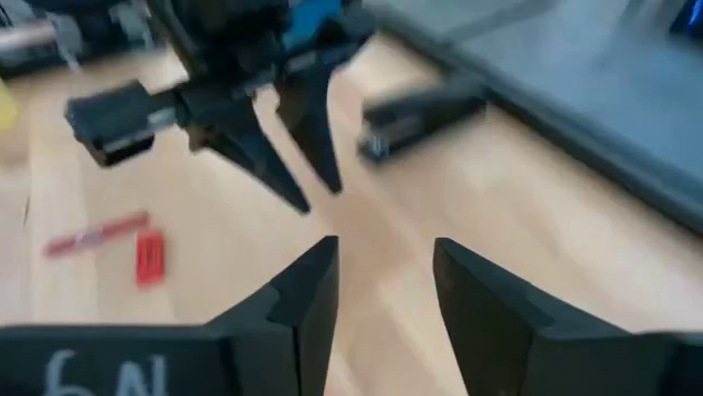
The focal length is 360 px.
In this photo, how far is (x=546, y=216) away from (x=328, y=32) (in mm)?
244

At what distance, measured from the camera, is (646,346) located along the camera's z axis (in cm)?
3.8

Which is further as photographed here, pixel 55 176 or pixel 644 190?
pixel 55 176

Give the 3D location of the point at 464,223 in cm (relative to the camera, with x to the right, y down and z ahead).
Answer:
(10.1, 2.3, 31.8)

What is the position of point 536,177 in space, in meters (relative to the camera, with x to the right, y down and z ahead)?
(0.182, -0.020, 0.351)

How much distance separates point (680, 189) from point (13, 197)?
2.088ft

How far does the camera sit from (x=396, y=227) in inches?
12.57

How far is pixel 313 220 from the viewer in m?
0.326

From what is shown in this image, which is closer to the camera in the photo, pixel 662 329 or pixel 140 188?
pixel 662 329

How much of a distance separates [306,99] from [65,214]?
288mm

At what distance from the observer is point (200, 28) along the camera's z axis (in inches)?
7.44

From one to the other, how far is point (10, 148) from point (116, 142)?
1.261 feet

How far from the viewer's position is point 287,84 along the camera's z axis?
221 mm

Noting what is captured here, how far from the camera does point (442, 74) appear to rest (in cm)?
46.6

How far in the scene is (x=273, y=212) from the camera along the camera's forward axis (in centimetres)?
33.3

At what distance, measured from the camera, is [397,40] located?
52.7 cm

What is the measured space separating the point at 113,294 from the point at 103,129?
19.0 centimetres

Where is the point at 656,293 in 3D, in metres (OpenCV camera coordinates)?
(0.232, 0.073, 0.271)

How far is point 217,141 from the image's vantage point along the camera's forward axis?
0.664 feet

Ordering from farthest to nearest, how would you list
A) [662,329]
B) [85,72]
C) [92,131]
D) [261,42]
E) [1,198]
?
[85,72]
[1,198]
[662,329]
[261,42]
[92,131]

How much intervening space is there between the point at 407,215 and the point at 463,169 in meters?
0.084

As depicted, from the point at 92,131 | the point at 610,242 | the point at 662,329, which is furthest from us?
the point at 610,242
